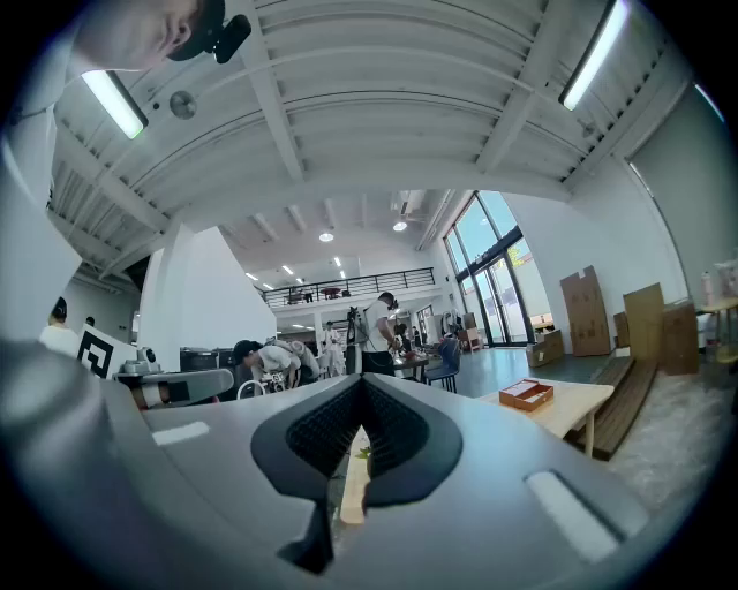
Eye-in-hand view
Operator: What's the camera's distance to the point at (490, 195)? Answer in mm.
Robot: 3615mm
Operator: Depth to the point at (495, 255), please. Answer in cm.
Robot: 393cm
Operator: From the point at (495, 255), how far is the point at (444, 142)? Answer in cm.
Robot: 378cm
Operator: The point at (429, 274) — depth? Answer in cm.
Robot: 746cm
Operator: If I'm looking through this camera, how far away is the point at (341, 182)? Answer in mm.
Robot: 1403mm
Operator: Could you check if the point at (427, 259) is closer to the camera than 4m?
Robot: no
